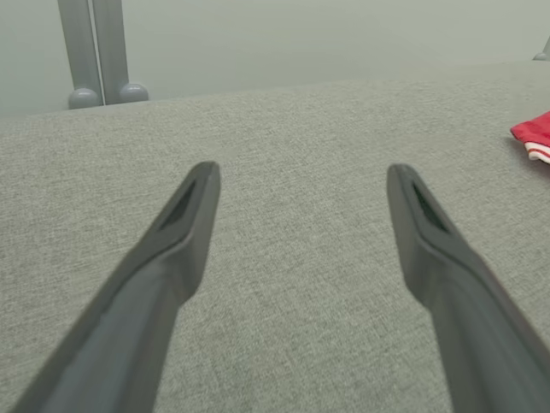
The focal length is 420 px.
Relative to the camera, the point at <151, 331> sits at a depth of 0.073 metres.
Measured from the camera, the point at <288, 110> is 0.327 metres away.
The camera is separated from the point at <86, 209> by 0.215 metres.
The distance between the lens and the point at <2, 396> is 0.147 metres.
The z-distance from the camera to the point at <326, 263> is 0.202 metres.
The point at <434, 247> is at a depth of 0.080 metres.
Seen from the camera, the point at <354, 106> lies at a depth of 0.347 metres.
